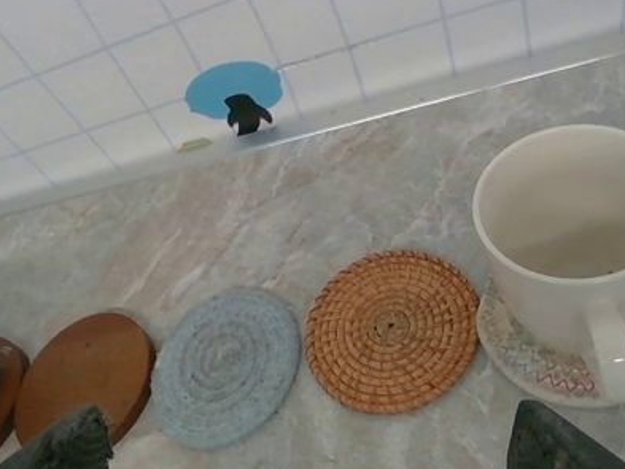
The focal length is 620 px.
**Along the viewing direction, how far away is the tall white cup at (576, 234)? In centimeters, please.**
32.8 centimeters

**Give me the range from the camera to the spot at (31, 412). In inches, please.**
17.0 inches

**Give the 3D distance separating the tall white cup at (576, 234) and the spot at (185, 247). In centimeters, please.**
28.9 centimeters

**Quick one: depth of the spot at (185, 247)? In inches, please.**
19.3 inches

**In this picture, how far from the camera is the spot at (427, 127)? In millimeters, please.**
471 millimeters

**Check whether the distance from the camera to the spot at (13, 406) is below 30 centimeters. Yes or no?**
no

